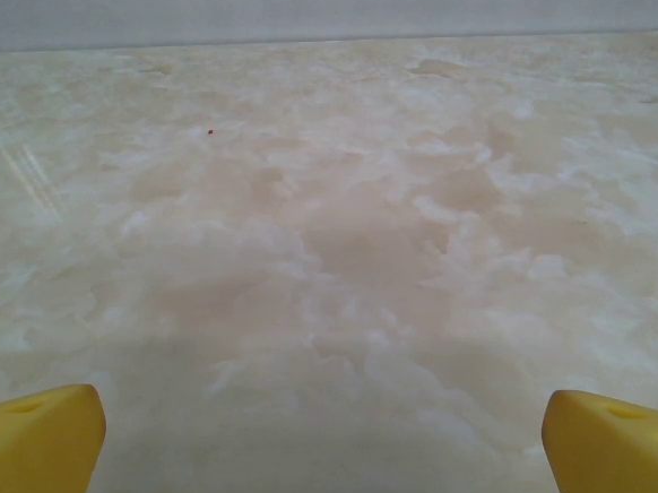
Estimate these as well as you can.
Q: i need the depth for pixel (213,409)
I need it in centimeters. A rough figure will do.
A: 16 cm
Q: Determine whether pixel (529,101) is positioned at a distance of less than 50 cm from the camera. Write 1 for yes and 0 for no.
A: 1
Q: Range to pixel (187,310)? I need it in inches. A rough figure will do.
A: 8 in
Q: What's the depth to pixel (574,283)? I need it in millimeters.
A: 202 mm
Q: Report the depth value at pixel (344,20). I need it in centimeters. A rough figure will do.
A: 41 cm
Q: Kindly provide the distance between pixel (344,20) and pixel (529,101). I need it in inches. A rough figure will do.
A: 8 in
